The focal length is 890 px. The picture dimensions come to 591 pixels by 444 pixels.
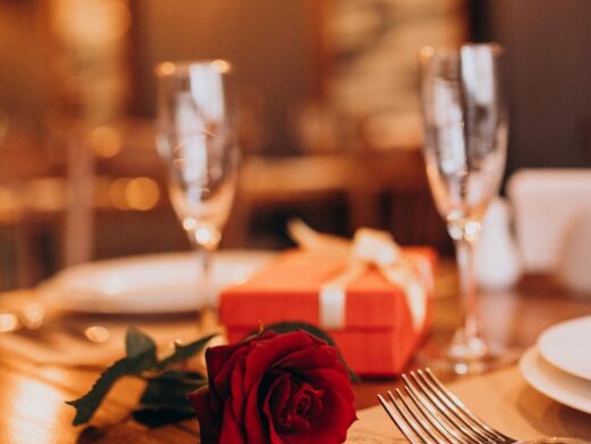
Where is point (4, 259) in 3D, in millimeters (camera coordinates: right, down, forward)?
(-926, 118, 2819)

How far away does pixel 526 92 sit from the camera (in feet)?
12.9

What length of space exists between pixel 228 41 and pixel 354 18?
108 cm

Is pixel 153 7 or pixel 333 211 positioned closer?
pixel 333 211

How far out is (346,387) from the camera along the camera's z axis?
529 mm

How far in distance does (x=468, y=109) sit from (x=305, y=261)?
238mm

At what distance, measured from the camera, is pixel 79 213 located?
1663mm

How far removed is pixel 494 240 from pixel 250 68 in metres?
4.47

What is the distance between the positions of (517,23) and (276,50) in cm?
174

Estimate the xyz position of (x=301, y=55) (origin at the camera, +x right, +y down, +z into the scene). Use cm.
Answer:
(3, -97, 519)

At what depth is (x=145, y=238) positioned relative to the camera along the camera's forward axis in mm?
2796

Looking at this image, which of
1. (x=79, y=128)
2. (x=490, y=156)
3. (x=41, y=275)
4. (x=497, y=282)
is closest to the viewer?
(x=490, y=156)

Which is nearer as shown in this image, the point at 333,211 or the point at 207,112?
the point at 207,112

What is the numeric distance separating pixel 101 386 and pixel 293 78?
4721 millimetres

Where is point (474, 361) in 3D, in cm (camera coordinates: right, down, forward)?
(15, 12, 75)

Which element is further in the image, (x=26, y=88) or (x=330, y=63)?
(x=26, y=88)

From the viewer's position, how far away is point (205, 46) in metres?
5.81

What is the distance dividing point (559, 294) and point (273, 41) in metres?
4.39

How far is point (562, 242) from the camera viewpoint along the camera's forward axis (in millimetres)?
1083

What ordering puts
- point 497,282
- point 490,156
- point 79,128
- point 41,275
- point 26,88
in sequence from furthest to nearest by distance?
point 26,88 → point 41,275 → point 79,128 → point 497,282 → point 490,156

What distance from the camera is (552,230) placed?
1.16 metres

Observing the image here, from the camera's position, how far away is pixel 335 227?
4.79 m

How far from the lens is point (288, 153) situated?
5.39 metres
